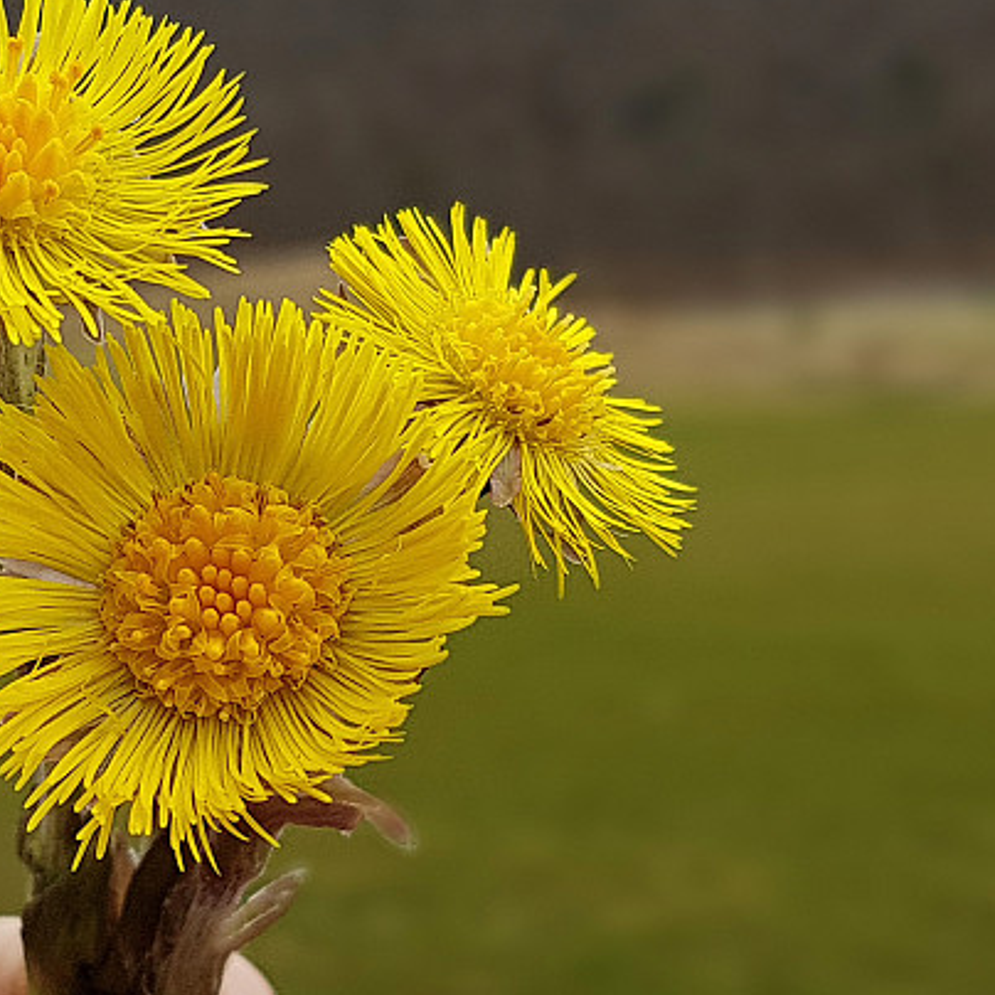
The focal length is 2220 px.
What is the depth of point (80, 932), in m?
0.142
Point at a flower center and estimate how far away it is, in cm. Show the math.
Location: (222, 597)
Edges: (131, 671), (318, 518)
Apparent size = √((318 - 131)² + (671 - 518)²) = 242 px
Physical size ≈ 1.3 cm
Depth = focal length · physical size / apparent size = 2220 · 1.3 / 242 = 11.9 cm
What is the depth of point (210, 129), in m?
0.124
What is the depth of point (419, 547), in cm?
11.9
